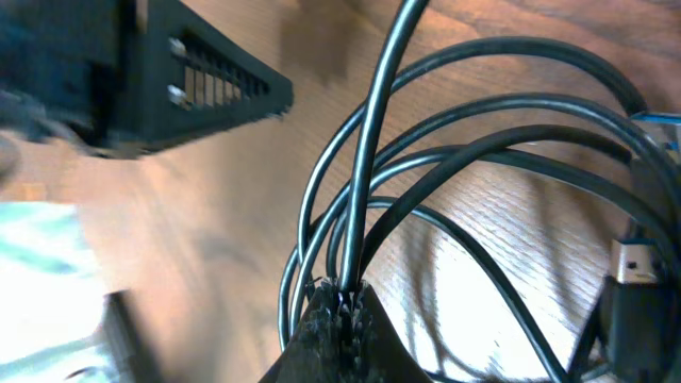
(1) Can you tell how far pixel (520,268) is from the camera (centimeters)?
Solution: 14.1 centimeters
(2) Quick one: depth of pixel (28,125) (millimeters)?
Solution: 125 millimeters
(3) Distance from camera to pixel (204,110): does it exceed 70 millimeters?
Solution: yep
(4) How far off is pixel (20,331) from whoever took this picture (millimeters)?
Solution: 767 millimeters
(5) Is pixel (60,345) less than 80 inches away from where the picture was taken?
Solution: yep
